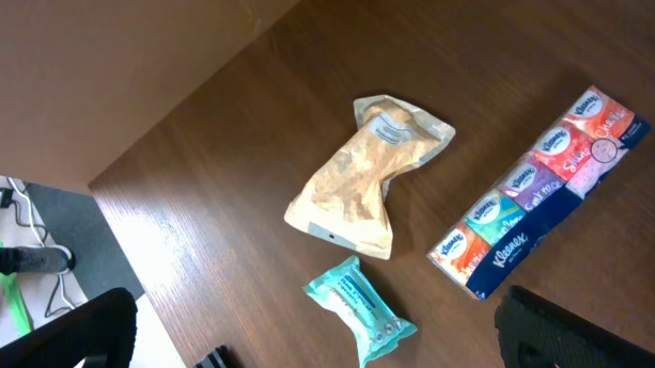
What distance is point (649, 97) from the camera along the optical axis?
418 mm

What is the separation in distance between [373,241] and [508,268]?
0.153 m

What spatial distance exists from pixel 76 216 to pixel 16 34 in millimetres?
1434

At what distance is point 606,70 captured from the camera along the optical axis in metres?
0.437

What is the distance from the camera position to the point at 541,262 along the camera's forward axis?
0.401m

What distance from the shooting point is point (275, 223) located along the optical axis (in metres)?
0.488

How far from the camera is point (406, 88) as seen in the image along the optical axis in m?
0.492

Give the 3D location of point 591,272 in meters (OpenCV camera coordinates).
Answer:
(0.300, 0.101, 0.387)

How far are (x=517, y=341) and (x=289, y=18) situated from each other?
0.586 meters

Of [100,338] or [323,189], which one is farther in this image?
[323,189]

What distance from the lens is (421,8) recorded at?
0.519m

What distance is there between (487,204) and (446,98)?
0.170 metres

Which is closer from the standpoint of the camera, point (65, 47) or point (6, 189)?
point (65, 47)

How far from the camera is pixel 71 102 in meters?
0.454

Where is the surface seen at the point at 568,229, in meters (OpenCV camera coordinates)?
(0.285, 0.054, 0.403)

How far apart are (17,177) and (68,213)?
1.284 metres

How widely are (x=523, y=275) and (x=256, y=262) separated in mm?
336

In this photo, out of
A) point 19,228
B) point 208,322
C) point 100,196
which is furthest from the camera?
point 19,228

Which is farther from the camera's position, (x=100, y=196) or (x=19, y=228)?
(x=19, y=228)

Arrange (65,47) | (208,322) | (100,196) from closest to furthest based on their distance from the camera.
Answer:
1. (65,47)
2. (208,322)
3. (100,196)

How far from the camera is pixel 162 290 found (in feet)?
1.648

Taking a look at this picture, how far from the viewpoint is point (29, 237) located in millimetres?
1555

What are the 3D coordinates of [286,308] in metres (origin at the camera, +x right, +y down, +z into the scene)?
(-0.053, 0.164, 0.455)
